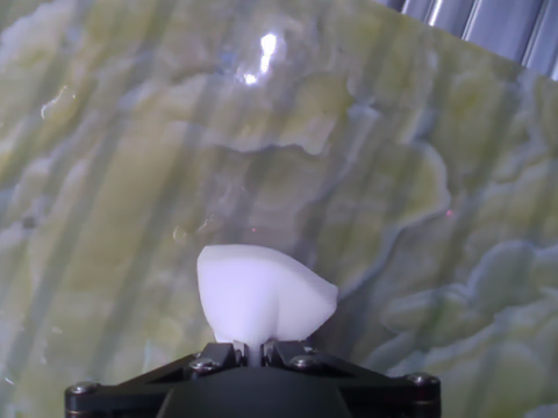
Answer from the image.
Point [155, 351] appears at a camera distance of 27 centimetres.
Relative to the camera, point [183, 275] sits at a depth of 27 centimetres.
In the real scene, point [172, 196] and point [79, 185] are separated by 5 centimetres, point to point.
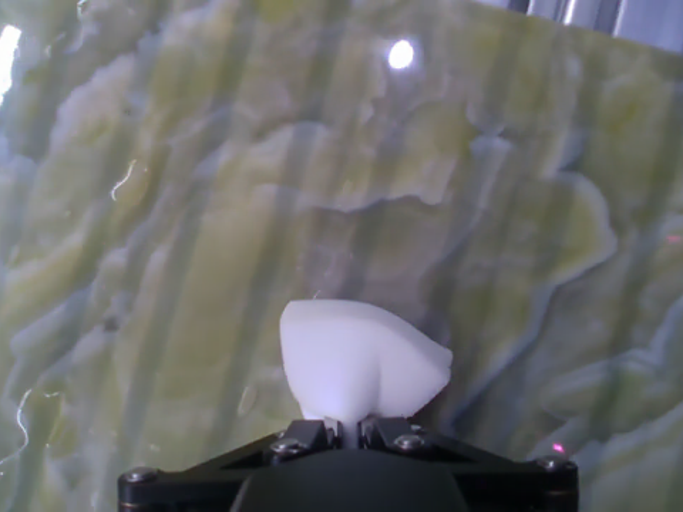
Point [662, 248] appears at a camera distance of 27 centimetres.
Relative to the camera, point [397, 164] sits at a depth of 28 centimetres.
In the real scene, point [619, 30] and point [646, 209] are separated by 8 centimetres, point to point.
